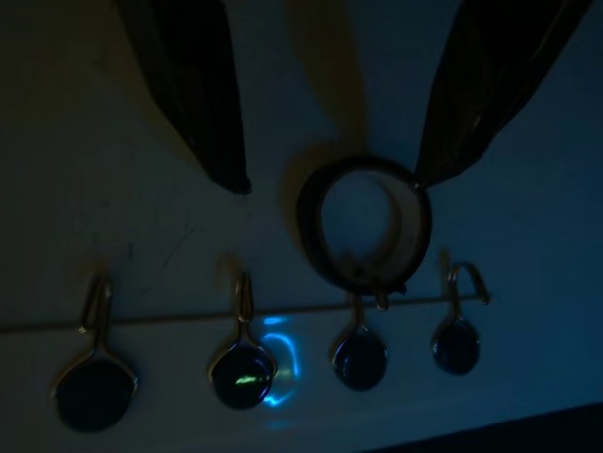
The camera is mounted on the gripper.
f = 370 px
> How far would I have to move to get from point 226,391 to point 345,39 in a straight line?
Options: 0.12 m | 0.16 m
0.12 m
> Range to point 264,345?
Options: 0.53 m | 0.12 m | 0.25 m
0.12 m
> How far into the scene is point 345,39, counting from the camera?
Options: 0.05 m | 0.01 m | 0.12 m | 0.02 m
0.12 m
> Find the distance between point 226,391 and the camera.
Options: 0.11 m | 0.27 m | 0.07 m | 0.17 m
0.11 m
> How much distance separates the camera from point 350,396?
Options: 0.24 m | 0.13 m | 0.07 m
0.13 m
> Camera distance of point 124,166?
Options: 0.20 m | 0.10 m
0.10 m
